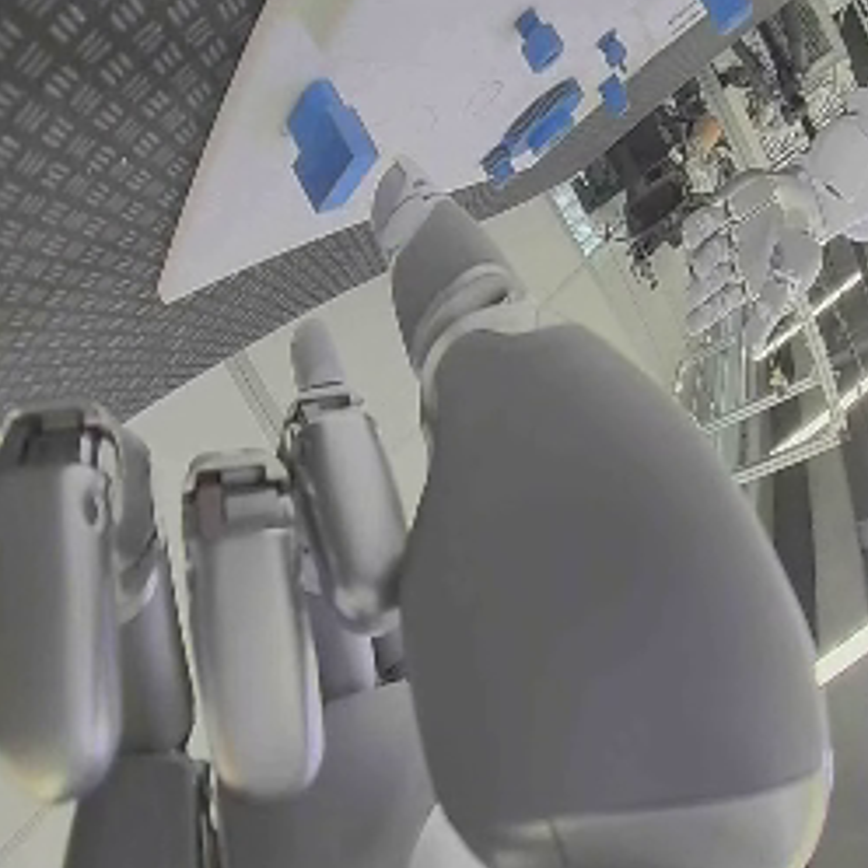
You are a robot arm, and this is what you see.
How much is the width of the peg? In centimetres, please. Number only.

2.2

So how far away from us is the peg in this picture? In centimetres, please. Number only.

12.2

